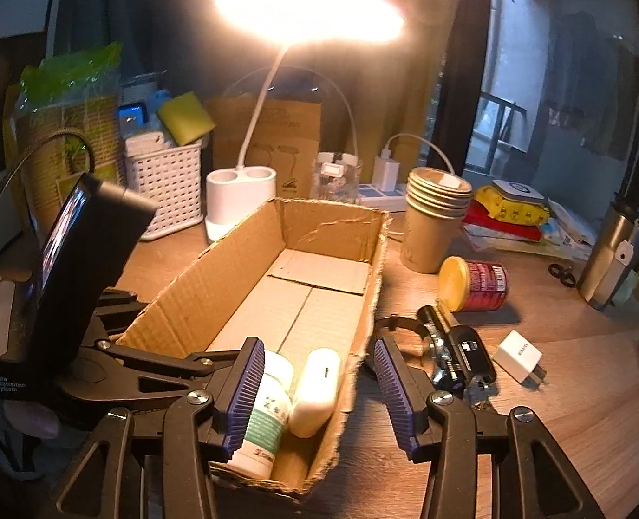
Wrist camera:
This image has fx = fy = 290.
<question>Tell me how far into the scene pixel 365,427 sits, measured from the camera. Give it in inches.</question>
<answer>Roughly 6.7 inches from the viewpoint.</answer>
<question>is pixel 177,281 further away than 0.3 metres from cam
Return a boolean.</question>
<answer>False</answer>
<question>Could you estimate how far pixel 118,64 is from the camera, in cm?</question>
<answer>21.4 centimetres or so.</answer>
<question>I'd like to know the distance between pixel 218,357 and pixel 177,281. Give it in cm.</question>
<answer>About 5.9 centimetres apart.</answer>
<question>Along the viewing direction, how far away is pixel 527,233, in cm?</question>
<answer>Roughly 40.2 centimetres.</answer>
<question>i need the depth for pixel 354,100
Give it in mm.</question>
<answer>Close to 413 millimetres.</answer>
